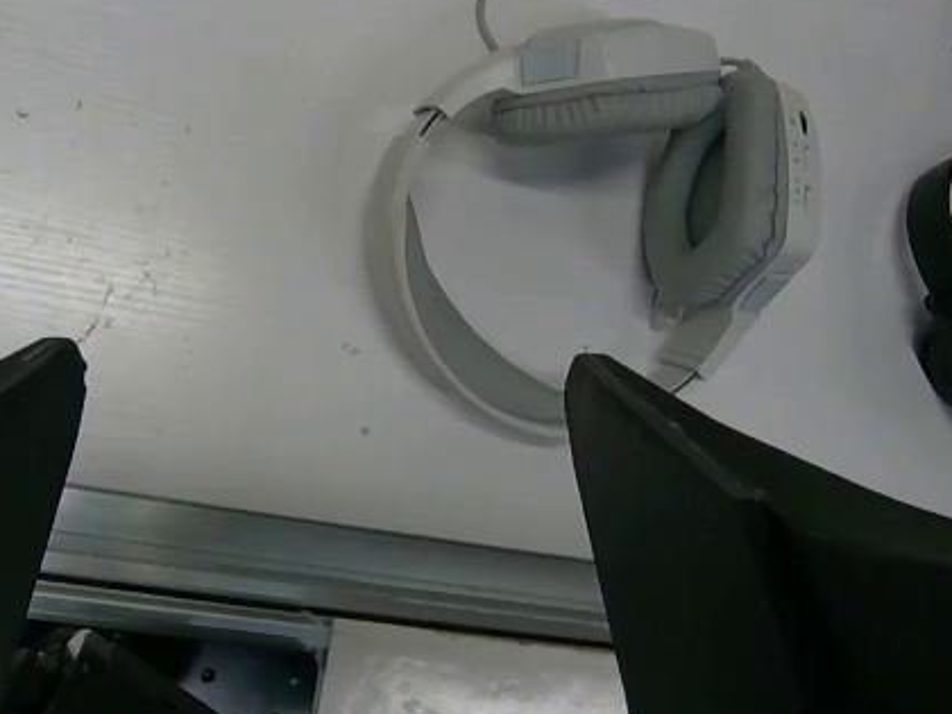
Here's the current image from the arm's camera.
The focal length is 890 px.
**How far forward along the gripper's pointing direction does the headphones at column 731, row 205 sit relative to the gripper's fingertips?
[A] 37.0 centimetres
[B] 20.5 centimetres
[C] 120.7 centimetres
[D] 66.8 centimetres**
B

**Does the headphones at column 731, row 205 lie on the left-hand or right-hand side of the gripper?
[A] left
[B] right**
B

